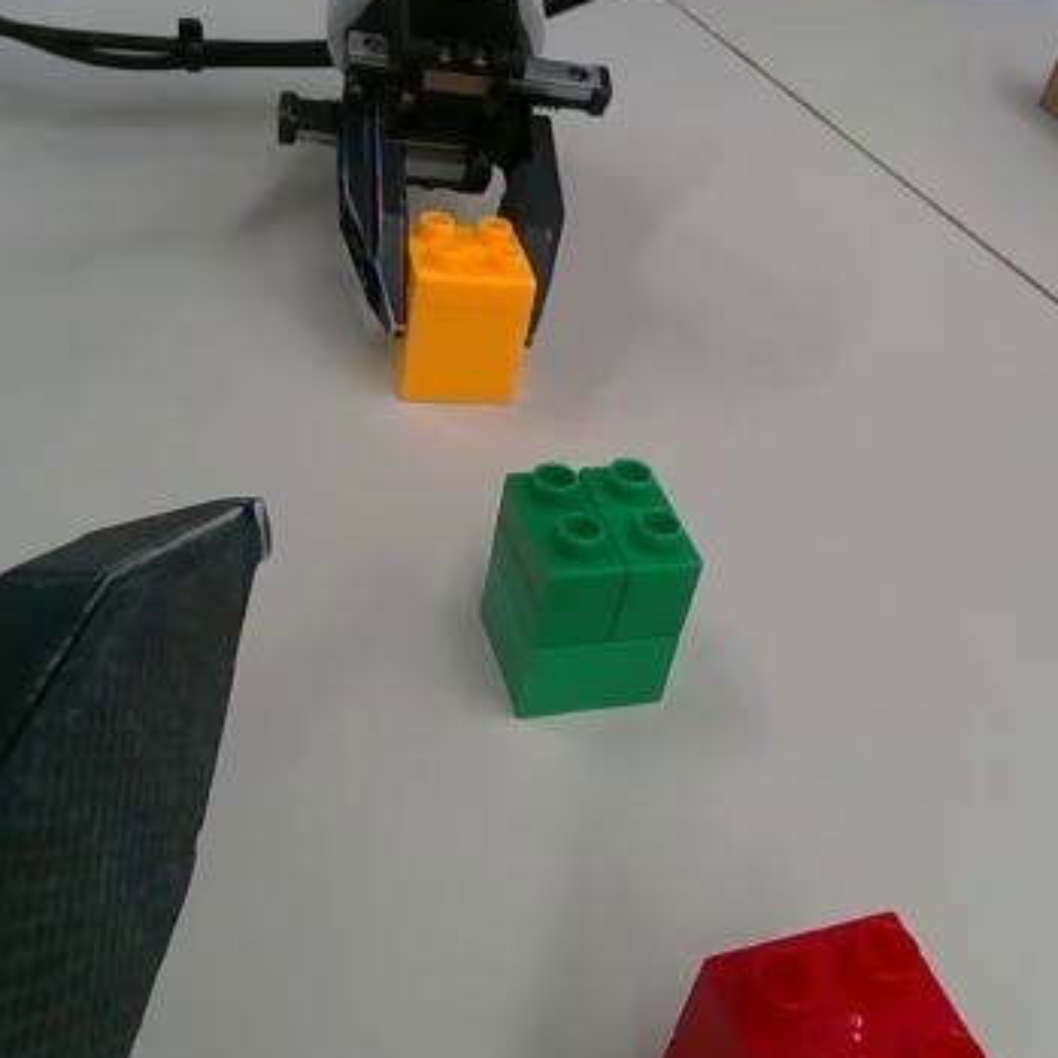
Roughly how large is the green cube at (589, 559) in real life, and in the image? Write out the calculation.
Physical span ≈ 4.7 cm
Edge pixels: (583, 468), (601, 706)
Span in the image = √((601 − 583)² + (706 − 468)²) = 239 px
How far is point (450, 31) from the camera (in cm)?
31.9
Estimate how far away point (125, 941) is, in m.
0.072
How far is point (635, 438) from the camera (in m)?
0.320
